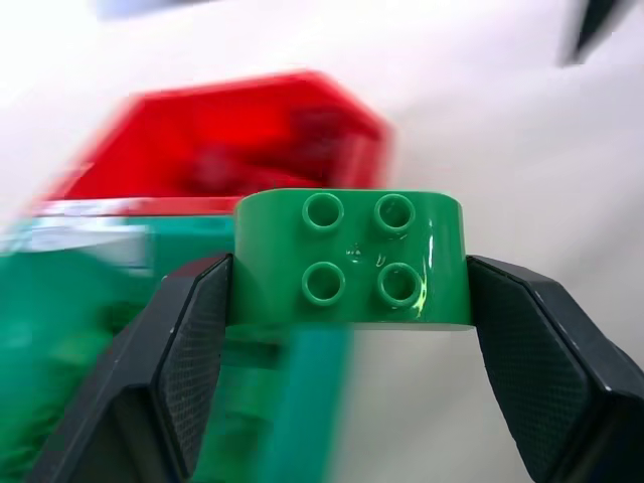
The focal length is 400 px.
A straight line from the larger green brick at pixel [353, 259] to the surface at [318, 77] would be 18.2 cm long.
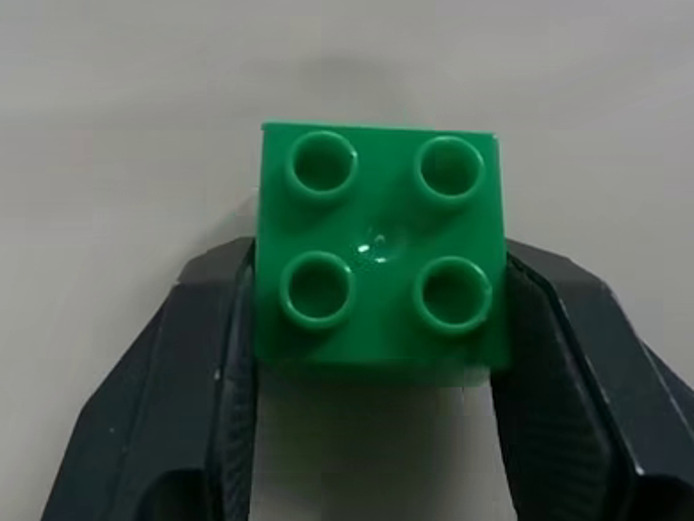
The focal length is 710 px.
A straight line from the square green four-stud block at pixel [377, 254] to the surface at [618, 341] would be 3.1 cm long.
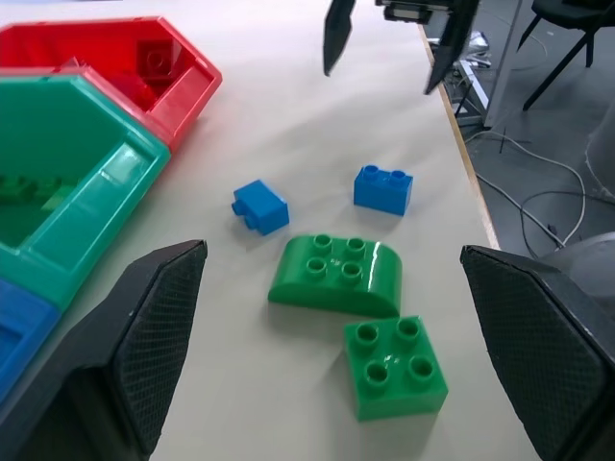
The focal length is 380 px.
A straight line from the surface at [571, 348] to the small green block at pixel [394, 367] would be 8.8 cm long.
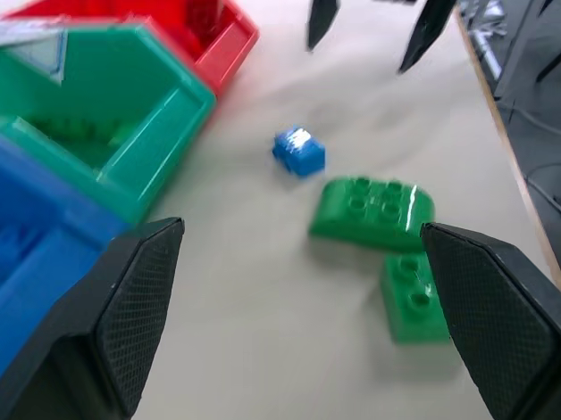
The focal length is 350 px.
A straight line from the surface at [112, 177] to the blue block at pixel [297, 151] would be 11.1 cm long.
